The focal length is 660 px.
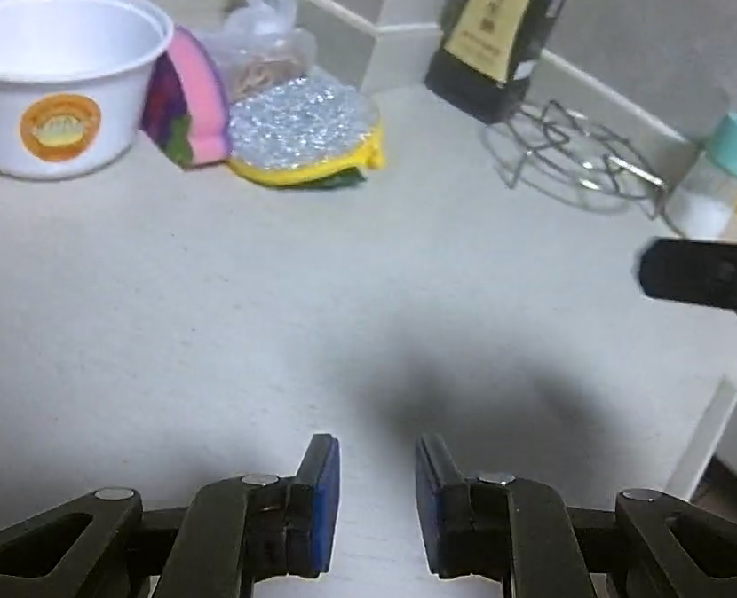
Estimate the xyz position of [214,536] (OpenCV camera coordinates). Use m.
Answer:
(-0.020, 0.032, 0.083)

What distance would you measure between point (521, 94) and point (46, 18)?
42.0 centimetres

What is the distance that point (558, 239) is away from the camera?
1.564 ft

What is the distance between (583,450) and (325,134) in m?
0.248

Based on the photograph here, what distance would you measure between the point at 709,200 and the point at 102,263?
0.490 metres

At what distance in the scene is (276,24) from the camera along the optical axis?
0.488m

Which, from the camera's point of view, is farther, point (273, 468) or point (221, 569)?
point (273, 468)

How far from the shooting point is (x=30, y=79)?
0.959ft

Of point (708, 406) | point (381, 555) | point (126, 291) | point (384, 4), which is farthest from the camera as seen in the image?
point (384, 4)

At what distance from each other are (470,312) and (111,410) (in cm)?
20.9

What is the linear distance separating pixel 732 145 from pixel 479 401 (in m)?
0.354

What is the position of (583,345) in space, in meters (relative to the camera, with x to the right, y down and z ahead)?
(0.132, 0.029, 0.392)

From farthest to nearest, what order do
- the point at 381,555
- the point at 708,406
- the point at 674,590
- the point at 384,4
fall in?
the point at 384,4, the point at 708,406, the point at 381,555, the point at 674,590

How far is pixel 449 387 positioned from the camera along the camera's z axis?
1.094 ft

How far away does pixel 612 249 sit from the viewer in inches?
19.34

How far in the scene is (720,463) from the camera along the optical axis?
0.443 metres

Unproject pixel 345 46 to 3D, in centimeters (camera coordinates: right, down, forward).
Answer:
(-2.0, -22.2, 55.6)

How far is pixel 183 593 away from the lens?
0.227 ft

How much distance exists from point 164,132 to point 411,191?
17.5cm

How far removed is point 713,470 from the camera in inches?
17.51

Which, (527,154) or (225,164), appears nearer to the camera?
(225,164)

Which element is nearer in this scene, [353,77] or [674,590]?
[674,590]

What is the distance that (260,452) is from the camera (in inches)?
10.70
